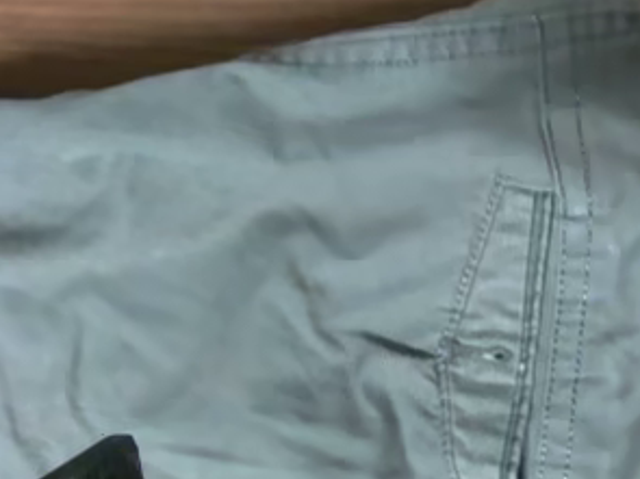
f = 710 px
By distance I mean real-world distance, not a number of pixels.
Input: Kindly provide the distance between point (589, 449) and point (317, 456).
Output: Close to 10.2 centimeters.
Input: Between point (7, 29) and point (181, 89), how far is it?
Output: Straight line: 10.4 centimeters.
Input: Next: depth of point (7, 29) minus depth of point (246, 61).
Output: It's 5.7 centimeters deeper.
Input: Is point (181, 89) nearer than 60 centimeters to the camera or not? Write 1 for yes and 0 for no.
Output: 1
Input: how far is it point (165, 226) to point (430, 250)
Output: Looks like 11.1 centimeters.
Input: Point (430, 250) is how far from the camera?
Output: 25.7 centimeters from the camera.
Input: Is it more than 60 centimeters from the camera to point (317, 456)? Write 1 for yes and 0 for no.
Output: 0
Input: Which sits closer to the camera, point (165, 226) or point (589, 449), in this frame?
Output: Point (589, 449), it seems.
